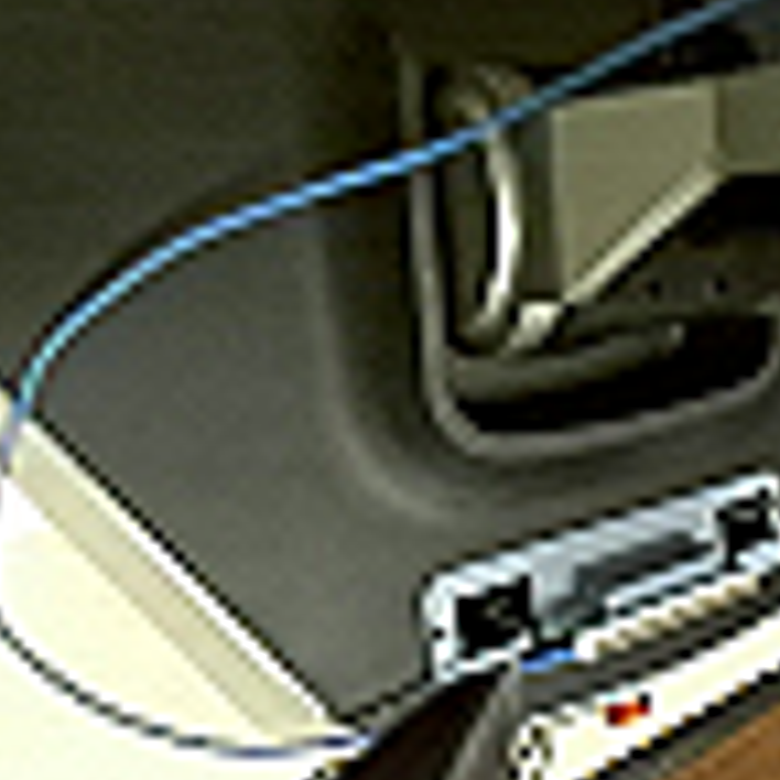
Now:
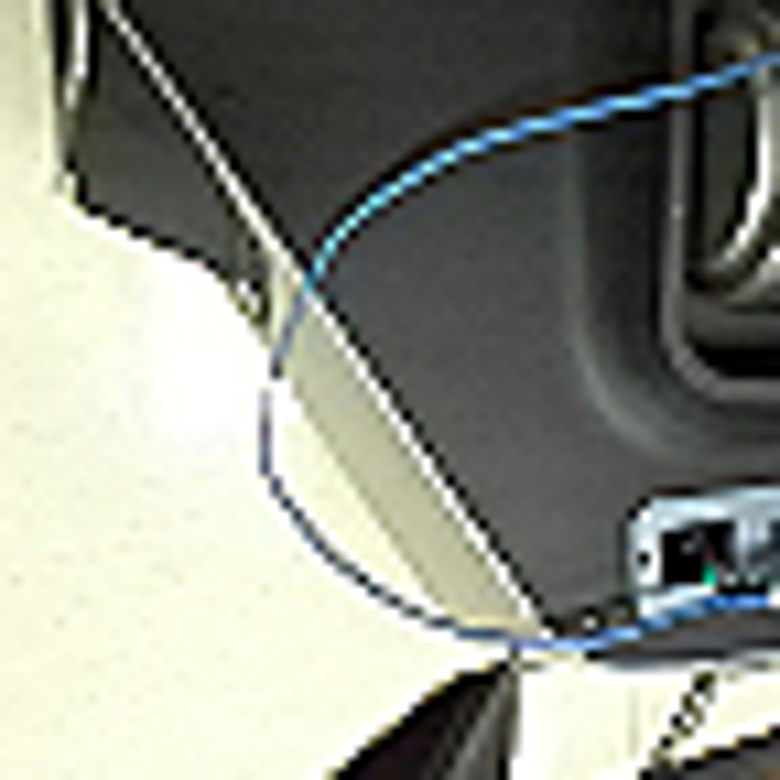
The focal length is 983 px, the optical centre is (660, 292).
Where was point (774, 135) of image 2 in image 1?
[512, 197]
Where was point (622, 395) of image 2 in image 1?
[395, 471]
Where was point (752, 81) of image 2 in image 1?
[483, 145]
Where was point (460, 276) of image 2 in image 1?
[197, 375]
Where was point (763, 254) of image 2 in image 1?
[516, 316]
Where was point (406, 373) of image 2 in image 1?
[146, 489]
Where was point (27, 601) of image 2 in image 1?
out of view
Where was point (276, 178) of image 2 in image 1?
out of view
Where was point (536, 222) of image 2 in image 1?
[277, 306]
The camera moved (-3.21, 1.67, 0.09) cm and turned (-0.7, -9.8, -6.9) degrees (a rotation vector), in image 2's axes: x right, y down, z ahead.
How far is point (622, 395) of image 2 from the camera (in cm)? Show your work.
Match in image 1: (395, 471)
Lens distortion: small
With the camera's turn undone = (395, 471) rotated by (0.7, 9.8, 6.9) degrees = (551, 431)
Parallax in x = 551 - 622 = -71 px
Pixels from centre = 551 - 660 = -109 px
Depth = (focal length * move right - pixels from centre * move ahead) / parallax = (983 * (-3.21) - (-109) * 0.09) / (-71) = (-3155.43 - (-9.81)) / (-71) = -3145.62 / (-71) = 44.3 cm
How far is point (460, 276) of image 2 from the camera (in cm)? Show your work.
Match in image 1: (197, 375)
Lens distortion: small
With the camera's turn undone = (197, 375) rotated by (0.7, 9.8, 6.9) degrees = (383, 315)
Parallax in x = 383 - 460 = -77 px
Pixels from centre = 383 - 660 = -277 px
Depth = (focal length * move right - pixels from centre * move ahead) / parallax = (983 * (-3.21) - (-277) * 0.09) / (-77) = (-3155.43 - (-24.93)) / (-77) = -3130.5 / (-77) = 40.7 cm
